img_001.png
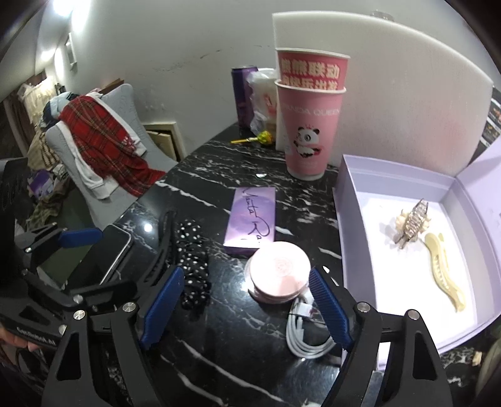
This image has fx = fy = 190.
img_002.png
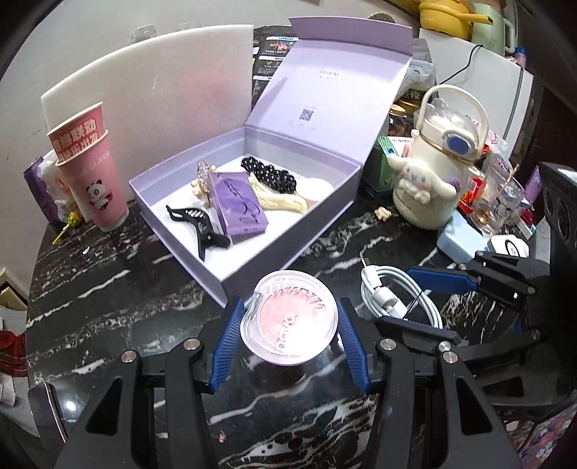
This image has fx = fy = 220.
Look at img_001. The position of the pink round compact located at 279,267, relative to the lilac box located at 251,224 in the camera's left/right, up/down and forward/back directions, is 2.1 centimeters right, 3.3 centimeters down and 5.4 centimeters back.
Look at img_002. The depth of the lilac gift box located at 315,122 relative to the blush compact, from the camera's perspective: farther.
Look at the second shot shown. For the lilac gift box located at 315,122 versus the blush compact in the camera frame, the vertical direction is up.
